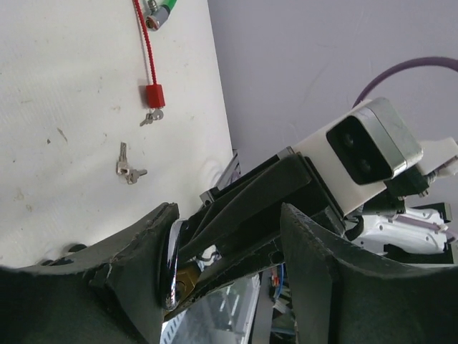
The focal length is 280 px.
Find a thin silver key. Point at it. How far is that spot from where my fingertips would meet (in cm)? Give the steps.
Where the fingertips would meet: at (229, 209), depth ≈ 14.9 cm
Thin silver key: at (123, 168), depth ≈ 33.8 cm
Ahead = object depth - fingertip depth = 33.8 - 14.9 = 18.9 cm
Right of the fingertips ≈ -12.8 cm
Down from the fingertips ≈ -2.5 cm
Distance = √(ahead² + right² + down²) = √(18.9² + (-12.8)² + (-2.5)²) = 23.0 cm
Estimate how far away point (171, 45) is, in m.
0.459
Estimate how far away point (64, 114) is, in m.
0.263
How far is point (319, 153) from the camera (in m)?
0.184
